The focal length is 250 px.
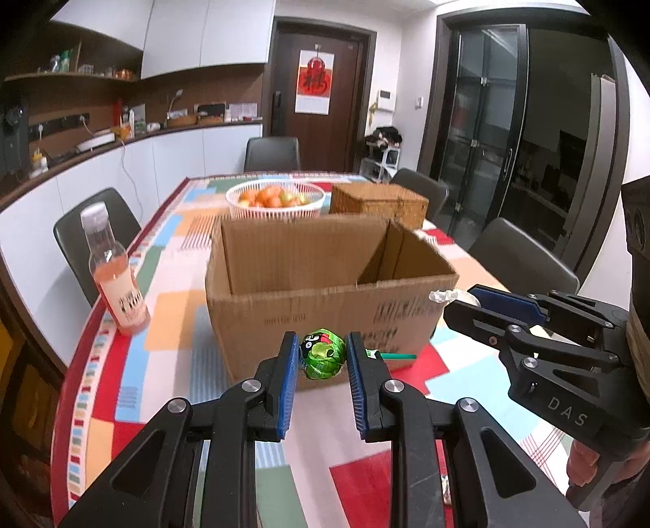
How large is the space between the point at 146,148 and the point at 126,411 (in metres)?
1.851

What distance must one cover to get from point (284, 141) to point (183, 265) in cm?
144.6

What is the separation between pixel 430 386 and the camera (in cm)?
28.2

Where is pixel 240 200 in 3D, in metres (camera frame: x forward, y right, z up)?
(0.641, -0.224, 0.209)

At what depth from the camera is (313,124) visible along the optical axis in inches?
83.00

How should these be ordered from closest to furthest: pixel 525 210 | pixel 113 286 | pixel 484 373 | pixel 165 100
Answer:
1. pixel 113 286
2. pixel 484 373
3. pixel 165 100
4. pixel 525 210

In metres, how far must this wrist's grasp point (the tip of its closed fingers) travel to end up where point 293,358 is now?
0.026

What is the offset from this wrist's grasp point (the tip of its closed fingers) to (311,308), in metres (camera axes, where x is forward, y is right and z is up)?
(0.058, -0.008, 0.010)

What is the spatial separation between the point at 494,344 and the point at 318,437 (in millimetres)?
205

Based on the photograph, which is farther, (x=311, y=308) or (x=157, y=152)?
(x=157, y=152)

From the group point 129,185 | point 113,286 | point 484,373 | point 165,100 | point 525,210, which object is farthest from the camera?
point 525,210

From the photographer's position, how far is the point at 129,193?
113.4cm

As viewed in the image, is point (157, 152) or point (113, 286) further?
point (157, 152)

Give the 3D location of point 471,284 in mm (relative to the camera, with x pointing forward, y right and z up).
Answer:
(484, 331, -17)

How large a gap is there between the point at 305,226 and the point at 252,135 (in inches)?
69.35

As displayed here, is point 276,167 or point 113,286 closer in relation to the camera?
point 113,286

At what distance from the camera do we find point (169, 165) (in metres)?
1.552

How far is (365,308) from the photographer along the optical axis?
0.204 meters

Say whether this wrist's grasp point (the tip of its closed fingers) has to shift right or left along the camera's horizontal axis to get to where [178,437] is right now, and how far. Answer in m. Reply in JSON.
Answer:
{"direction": "left", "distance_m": 0.043}

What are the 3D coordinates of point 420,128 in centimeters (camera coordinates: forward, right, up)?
(170.6, 81.9, 123.4)

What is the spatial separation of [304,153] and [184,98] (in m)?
1.302

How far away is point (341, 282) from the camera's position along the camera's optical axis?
372mm

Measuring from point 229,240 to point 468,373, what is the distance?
0.374m

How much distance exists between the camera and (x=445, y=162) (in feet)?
5.453

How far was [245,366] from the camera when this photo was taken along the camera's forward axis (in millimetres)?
214

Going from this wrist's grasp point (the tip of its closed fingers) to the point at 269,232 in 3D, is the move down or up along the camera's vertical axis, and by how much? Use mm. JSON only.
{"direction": "up", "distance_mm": 88}

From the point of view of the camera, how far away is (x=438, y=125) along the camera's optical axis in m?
1.571
